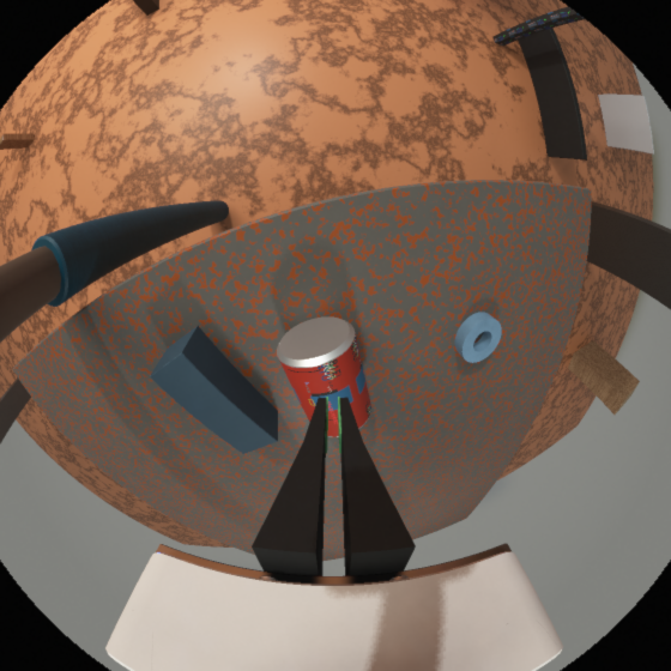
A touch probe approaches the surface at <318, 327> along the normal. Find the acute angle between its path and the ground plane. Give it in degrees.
0 deg.
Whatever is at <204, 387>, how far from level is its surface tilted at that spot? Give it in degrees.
1 deg.
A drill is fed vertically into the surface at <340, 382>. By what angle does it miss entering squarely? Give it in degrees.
19 deg.
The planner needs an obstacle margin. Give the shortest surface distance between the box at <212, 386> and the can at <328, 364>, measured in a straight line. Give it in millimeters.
45 mm.
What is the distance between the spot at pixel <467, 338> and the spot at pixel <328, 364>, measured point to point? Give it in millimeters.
191 mm.
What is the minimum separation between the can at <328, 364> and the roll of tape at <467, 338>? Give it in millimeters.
133 mm.
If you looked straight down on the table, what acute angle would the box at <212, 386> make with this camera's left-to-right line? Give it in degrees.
63 deg.
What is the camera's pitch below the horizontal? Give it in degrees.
58 deg.
